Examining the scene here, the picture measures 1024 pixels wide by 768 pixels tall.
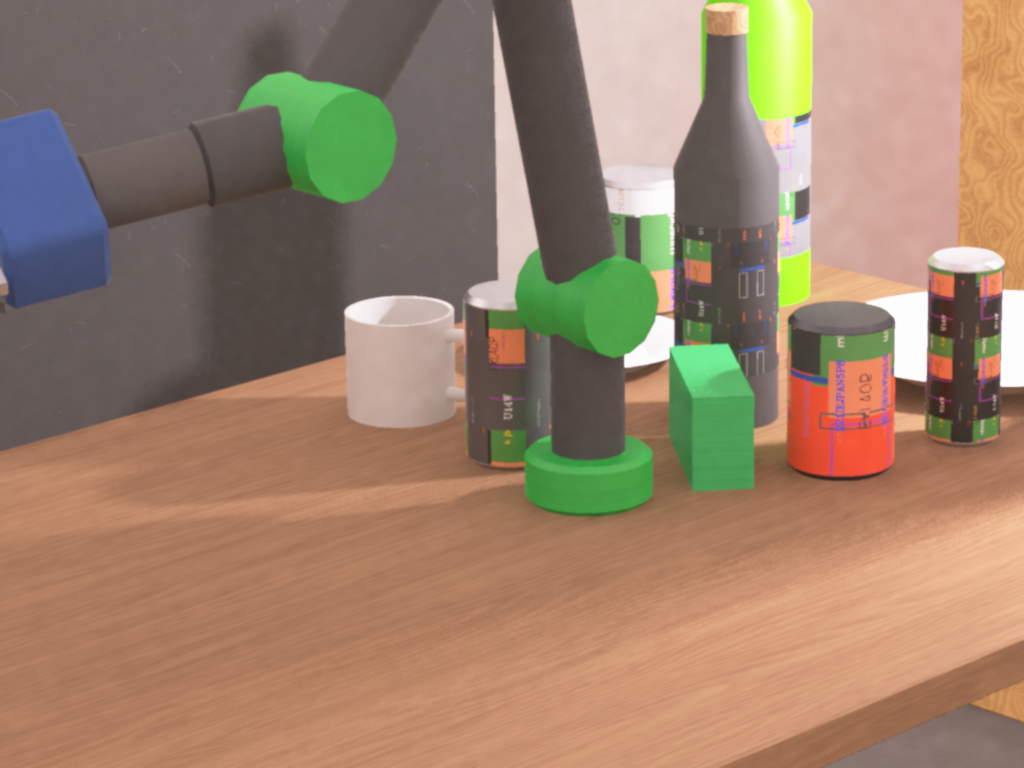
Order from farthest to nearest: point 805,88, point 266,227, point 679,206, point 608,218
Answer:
point 266,227 > point 805,88 > point 679,206 > point 608,218

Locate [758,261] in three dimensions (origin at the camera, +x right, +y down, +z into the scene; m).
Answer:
(0.175, -0.087, 2.521)

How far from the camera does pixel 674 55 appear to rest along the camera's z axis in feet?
17.319

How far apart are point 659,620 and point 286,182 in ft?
1.195

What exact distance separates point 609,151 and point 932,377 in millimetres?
2827

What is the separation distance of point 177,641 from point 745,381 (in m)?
0.480

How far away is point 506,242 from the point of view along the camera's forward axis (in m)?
5.316

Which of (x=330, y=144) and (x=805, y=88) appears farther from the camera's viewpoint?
(x=805, y=88)

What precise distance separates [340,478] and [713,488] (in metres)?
0.259

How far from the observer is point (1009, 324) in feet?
9.102

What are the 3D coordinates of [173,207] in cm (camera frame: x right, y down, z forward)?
(-19.6, -10.2, 205.6)

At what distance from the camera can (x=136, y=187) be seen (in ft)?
6.688

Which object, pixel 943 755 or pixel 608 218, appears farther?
pixel 943 755

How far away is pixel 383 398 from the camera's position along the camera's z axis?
2.568 meters

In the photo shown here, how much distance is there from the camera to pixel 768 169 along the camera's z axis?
2510mm

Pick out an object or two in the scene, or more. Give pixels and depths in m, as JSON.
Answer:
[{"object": "mug", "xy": [401, 361], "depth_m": 2.558}, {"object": "bottle", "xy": [729, 218], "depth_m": 2.506}]

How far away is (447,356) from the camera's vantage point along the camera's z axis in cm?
257.8

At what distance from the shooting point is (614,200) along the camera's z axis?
2814 millimetres
